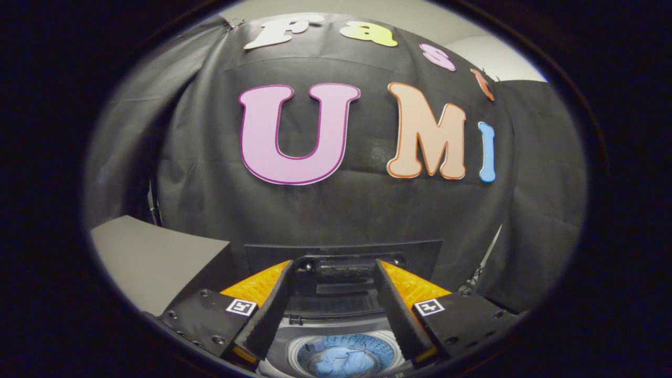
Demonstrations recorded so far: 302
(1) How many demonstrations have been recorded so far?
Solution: 302 demonstrations
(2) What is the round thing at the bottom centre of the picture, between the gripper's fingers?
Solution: It is a round, pale-rimmed object with a blue, patterned middle.
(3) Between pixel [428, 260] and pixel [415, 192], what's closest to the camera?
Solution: Pixel [428, 260].
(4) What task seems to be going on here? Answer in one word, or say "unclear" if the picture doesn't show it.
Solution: Unclear
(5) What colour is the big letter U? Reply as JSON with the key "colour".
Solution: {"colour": "purple"}
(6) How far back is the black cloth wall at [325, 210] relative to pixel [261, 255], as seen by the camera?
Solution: About 0.198 m.
